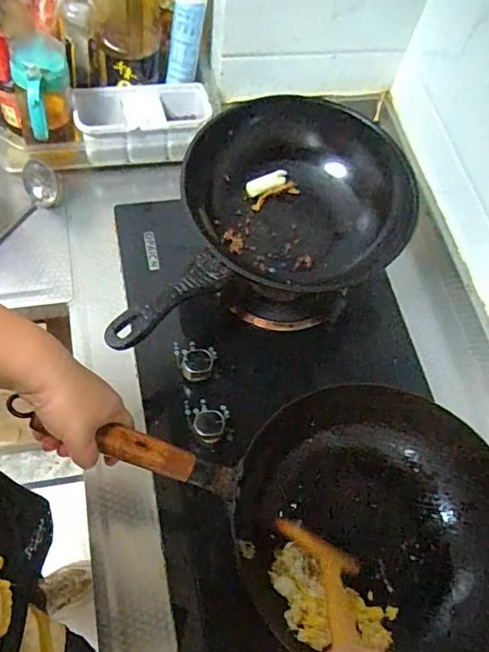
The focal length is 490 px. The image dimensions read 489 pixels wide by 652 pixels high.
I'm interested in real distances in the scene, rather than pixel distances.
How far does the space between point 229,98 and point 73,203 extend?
1.049ft

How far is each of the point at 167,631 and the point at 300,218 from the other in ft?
2.74

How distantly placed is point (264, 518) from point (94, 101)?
0.70 meters

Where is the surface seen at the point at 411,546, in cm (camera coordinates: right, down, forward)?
(19.0, 25.3, 54.1)

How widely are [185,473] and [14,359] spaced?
184 mm

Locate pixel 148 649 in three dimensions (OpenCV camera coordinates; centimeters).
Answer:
(-19.7, 66.9, 91.0)

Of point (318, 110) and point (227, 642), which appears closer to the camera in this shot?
point (227, 642)

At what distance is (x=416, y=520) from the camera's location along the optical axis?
55.2cm

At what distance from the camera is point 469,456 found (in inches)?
21.77

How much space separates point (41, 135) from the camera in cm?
76.2

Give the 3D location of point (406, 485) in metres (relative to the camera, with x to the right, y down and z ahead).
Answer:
(0.187, 0.188, 0.564)

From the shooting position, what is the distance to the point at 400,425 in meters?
0.57

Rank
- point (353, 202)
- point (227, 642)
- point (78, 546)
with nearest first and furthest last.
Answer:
point (227, 642) → point (353, 202) → point (78, 546)

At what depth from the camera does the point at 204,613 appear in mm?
536

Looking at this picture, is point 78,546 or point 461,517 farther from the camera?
point 78,546

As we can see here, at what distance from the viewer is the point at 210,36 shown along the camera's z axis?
0.86 meters

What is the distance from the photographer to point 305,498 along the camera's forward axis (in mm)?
554

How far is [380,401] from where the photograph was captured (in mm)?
569

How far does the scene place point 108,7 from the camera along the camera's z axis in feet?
2.73

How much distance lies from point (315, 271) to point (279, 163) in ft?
0.55

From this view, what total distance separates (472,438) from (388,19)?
717 millimetres

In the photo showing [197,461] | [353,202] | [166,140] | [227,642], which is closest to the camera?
[197,461]

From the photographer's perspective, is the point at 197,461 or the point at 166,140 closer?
the point at 197,461
